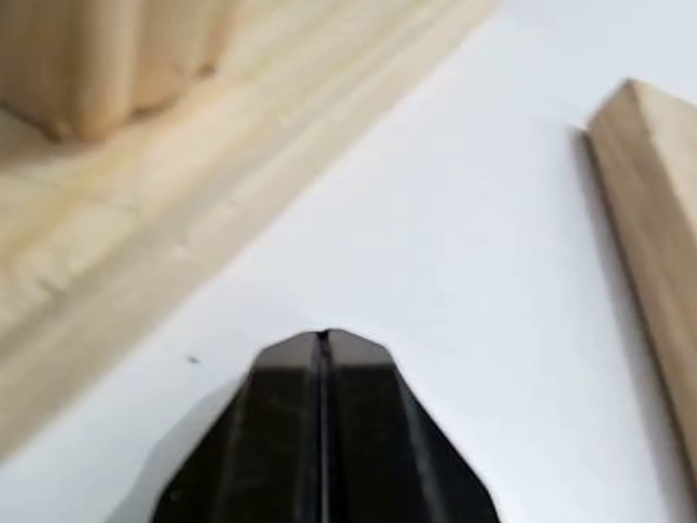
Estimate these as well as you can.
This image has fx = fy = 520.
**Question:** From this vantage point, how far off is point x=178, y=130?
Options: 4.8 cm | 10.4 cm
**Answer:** 10.4 cm

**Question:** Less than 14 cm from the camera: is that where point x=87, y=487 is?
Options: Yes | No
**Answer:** Yes

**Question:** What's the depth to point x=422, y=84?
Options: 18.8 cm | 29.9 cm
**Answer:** 18.8 cm

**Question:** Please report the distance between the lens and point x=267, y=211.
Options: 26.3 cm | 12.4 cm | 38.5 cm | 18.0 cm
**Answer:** 12.4 cm

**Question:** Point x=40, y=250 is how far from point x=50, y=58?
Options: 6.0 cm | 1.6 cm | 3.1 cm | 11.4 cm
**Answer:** 3.1 cm

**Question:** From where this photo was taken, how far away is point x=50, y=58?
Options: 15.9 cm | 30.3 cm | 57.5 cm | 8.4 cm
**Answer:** 8.4 cm

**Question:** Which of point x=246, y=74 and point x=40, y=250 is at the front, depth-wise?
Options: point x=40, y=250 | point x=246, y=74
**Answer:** point x=40, y=250

